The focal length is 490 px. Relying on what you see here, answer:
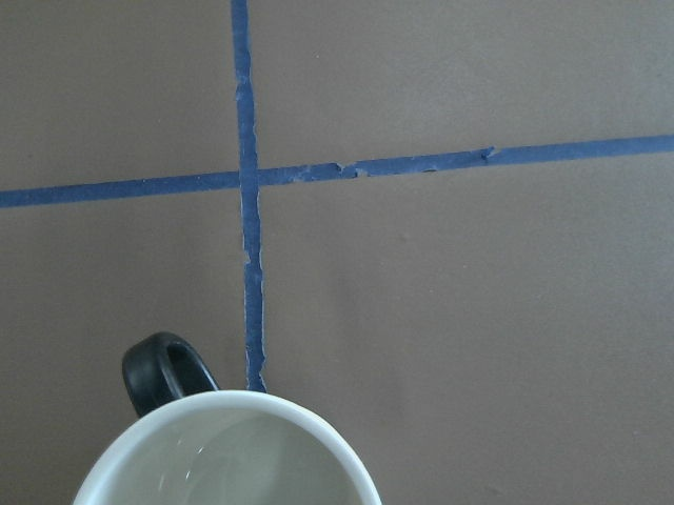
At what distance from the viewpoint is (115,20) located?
0.294 meters

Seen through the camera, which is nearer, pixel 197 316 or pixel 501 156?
pixel 197 316

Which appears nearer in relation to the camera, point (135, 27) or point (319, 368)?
point (319, 368)

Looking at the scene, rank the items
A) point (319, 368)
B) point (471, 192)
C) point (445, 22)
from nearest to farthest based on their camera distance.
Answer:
point (319, 368) → point (471, 192) → point (445, 22)

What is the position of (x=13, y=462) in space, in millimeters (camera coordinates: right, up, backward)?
(-154, -99, -230)

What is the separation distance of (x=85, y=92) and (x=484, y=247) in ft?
0.792

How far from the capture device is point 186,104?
0.915 feet

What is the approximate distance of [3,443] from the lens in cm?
23.3

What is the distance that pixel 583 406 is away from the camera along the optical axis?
9.27 inches

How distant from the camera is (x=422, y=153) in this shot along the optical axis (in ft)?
0.886

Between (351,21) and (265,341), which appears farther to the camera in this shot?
(351,21)

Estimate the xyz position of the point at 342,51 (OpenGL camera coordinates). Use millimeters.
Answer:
(3, 120, -287)

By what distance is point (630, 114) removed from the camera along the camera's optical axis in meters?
0.275

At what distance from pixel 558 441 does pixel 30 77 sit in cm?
34.8

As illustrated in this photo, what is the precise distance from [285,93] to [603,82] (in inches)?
7.21

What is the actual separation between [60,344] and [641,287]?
0.296 meters

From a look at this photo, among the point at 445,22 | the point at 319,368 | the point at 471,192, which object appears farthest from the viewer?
the point at 445,22

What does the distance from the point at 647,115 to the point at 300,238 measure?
0.680 ft

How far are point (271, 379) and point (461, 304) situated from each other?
102mm

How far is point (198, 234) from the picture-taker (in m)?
0.259

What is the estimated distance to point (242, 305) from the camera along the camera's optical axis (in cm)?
24.9

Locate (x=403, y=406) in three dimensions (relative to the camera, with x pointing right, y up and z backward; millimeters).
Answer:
(32, -73, -236)

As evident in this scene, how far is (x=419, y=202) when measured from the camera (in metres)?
0.263
